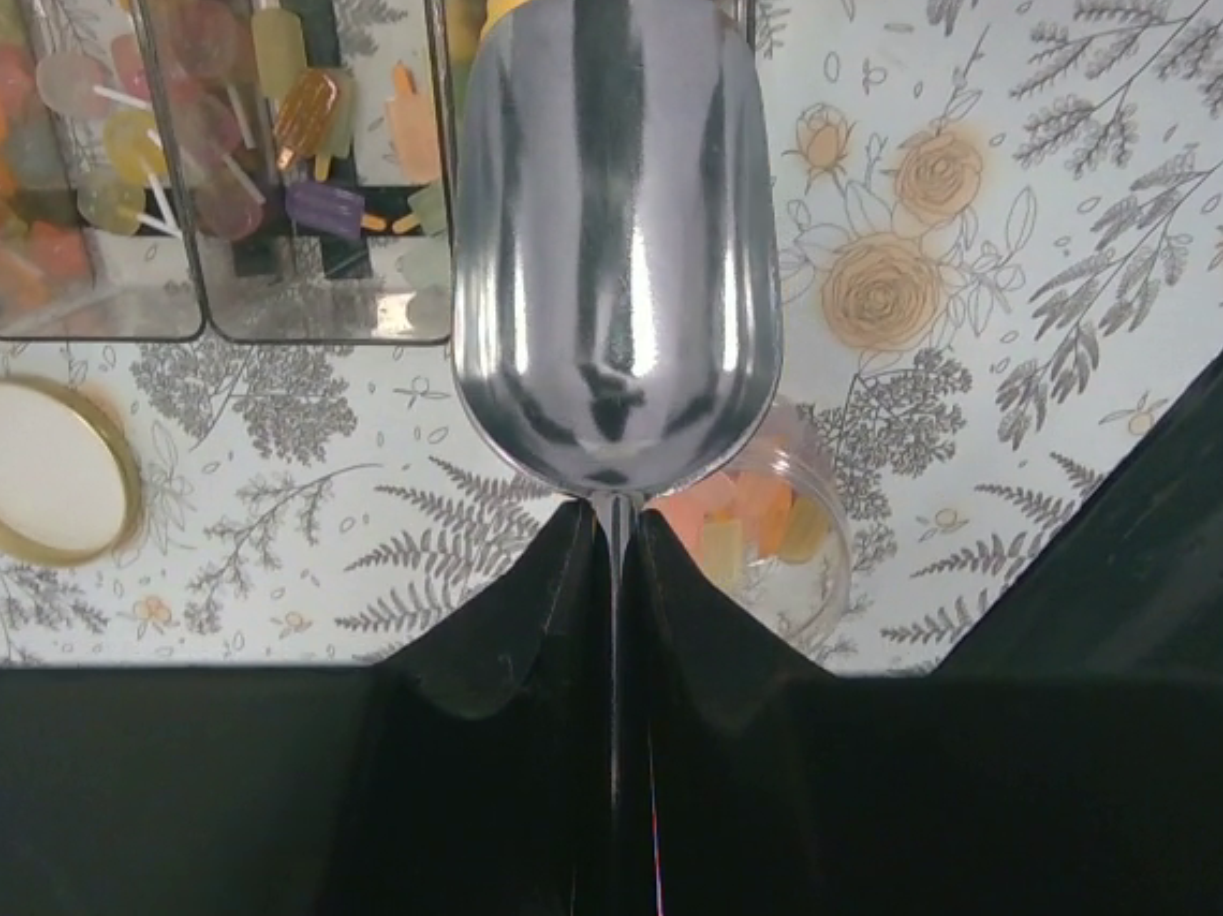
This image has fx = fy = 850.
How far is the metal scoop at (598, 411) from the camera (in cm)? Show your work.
Real span: about 4.7 cm
Edges: (468, 411), (764, 411)
Apparent span = 764 - 468 = 296 px
Distance from the camera = focal length * real span / apparent span = 850 * 4.7 / 296 = 13.5 cm
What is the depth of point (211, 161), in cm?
28.0
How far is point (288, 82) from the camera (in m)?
0.272
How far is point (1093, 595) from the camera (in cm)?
32.1
